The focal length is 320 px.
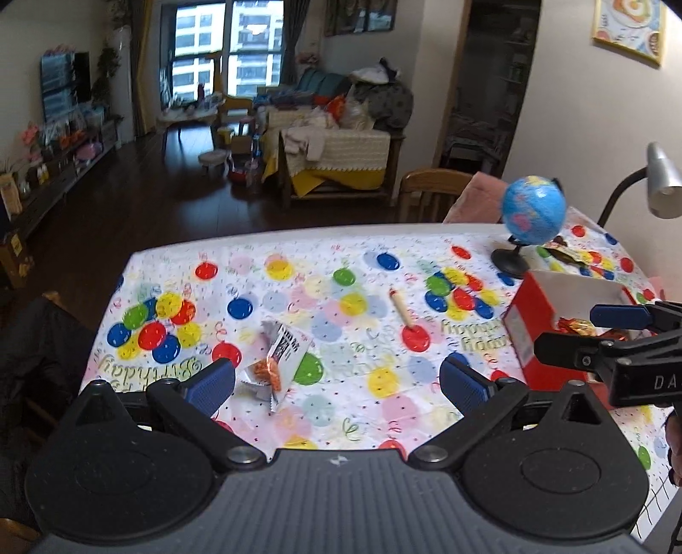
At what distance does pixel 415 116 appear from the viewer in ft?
6.494

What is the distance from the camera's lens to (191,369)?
1.200 ft

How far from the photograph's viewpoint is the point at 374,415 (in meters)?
0.351

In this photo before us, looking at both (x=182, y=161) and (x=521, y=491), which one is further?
(x=182, y=161)

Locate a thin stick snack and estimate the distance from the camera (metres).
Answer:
[400,309], 0.487 metres

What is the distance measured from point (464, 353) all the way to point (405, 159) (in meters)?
2.054

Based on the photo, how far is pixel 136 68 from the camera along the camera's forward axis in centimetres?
293.4

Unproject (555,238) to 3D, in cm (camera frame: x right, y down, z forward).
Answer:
(61.3, -12.8, 74.1)

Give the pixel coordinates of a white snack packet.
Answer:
[278, 360]

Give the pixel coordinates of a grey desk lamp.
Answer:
[661,181]

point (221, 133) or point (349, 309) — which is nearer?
point (349, 309)

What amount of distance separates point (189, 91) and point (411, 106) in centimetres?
351.4

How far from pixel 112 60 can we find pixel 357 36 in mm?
3055

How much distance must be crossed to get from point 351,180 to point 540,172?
4.261 feet

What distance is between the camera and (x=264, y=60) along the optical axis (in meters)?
3.726

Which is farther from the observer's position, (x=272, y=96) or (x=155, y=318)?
(x=272, y=96)

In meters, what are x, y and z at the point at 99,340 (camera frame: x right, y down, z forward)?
(-0.351, 0.083, 0.369)

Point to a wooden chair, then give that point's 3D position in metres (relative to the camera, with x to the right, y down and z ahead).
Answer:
(430, 194), at (0.309, -0.301, 1.007)

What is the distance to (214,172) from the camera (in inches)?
103.49

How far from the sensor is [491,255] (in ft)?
2.108

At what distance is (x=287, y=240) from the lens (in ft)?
1.978

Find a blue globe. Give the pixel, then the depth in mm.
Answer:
(532, 210), 491 mm
